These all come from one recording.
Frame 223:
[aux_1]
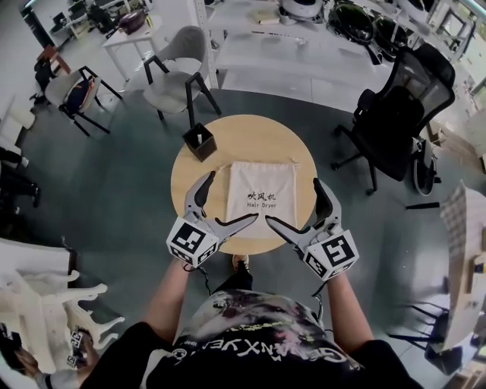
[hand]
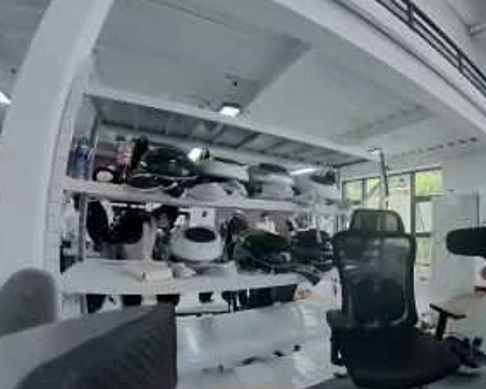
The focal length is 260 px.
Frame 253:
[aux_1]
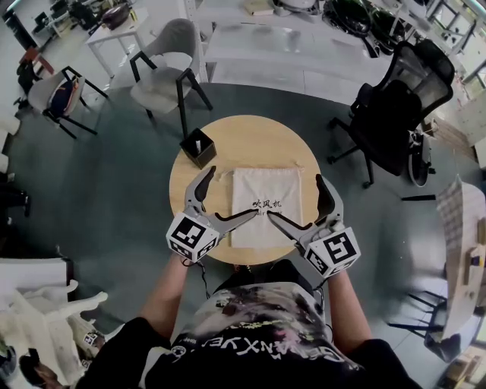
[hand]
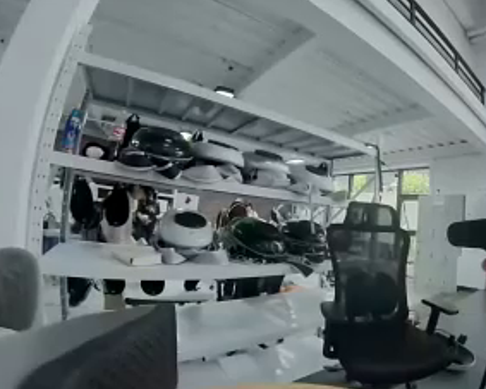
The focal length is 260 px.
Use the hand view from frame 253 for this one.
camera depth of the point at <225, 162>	142 centimeters.
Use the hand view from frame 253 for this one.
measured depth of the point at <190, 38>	250 centimeters.
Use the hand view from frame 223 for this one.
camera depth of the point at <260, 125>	148 centimeters.
